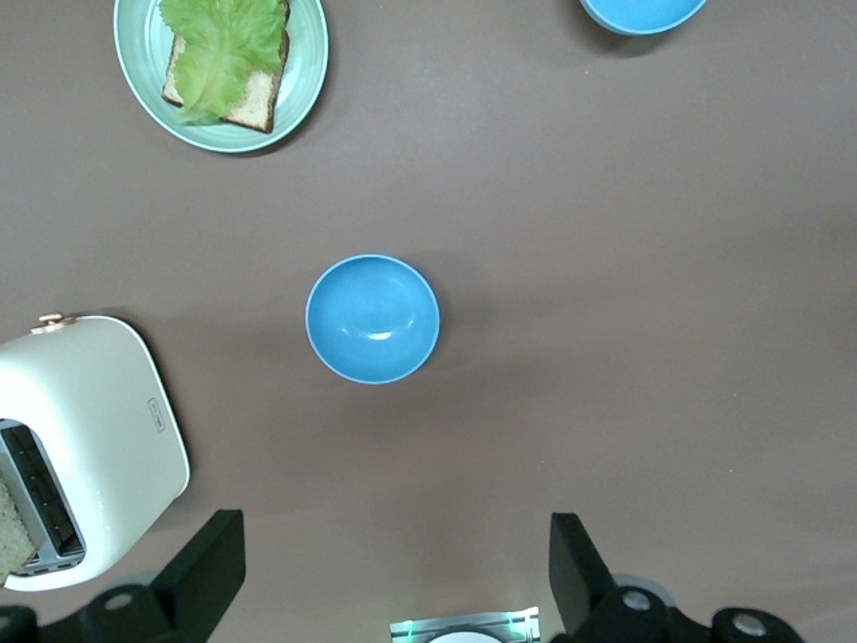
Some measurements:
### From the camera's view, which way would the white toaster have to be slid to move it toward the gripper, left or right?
right

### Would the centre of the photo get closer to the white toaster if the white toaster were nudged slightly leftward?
no

